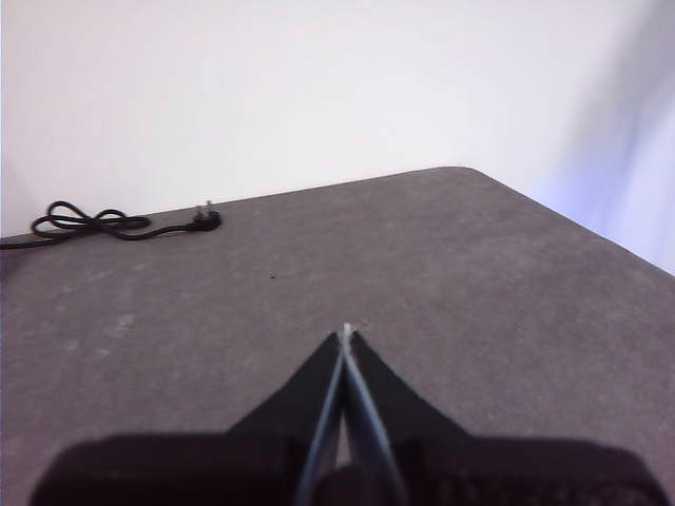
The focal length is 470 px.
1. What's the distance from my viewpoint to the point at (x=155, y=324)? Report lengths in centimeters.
46.0
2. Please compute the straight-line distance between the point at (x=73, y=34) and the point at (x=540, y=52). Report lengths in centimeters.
69.8
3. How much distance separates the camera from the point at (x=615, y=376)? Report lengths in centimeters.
35.0
